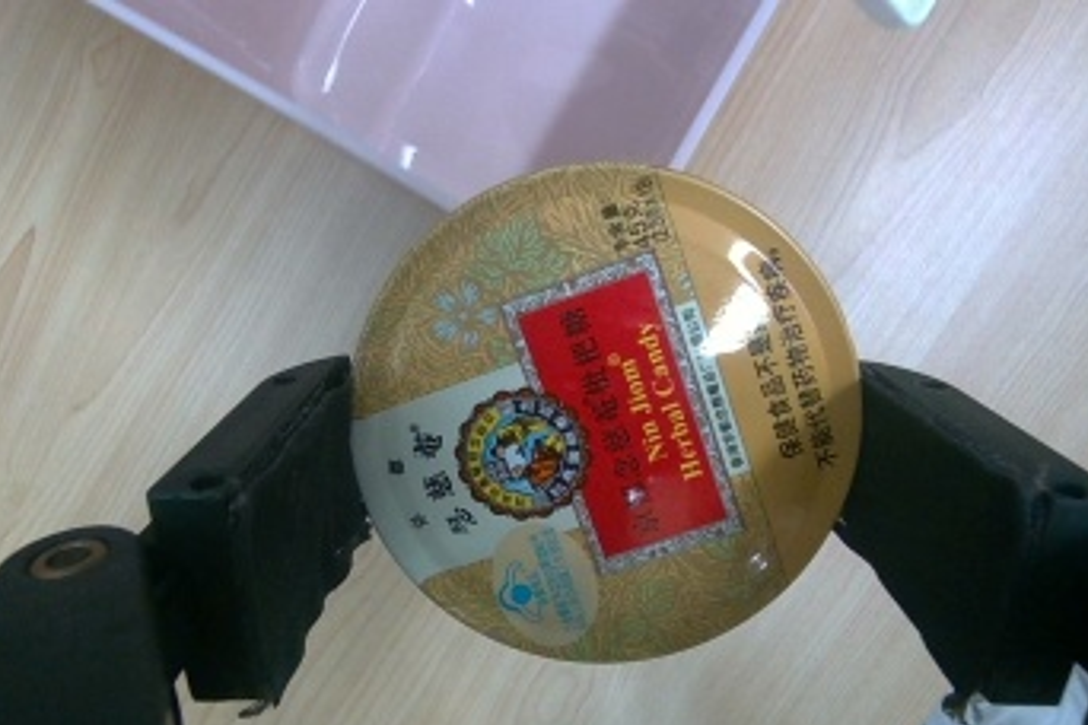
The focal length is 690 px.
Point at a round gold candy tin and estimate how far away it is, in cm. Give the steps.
Location: (606, 427)
Edge pixels: (354, 413), (860, 413)
Apparent span = 860 - 354 = 506 px
Actual span ≈ 6.8 cm
Depth = focal length · actual span / apparent span = 690 · 6.8 / 506 = 9.3 cm
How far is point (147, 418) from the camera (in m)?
0.28
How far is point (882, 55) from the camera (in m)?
0.25
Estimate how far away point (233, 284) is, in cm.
27.5
